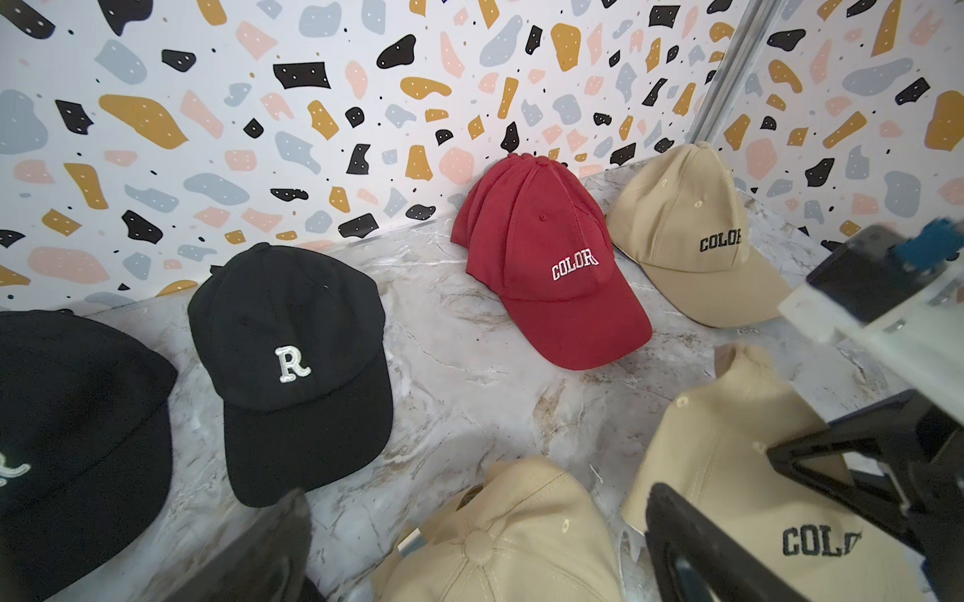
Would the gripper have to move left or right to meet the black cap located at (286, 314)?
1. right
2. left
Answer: 2
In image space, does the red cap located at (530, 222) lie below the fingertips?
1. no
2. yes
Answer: 1
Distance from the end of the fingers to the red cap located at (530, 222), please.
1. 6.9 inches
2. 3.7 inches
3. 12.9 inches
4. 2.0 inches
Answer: 3
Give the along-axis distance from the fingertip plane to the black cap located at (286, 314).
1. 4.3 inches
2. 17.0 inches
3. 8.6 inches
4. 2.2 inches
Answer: 3
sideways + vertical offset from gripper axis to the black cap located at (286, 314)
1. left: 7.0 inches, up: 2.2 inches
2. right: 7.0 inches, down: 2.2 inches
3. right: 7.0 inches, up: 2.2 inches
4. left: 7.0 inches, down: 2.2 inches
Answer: 4
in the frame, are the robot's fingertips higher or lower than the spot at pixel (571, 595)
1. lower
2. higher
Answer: 2
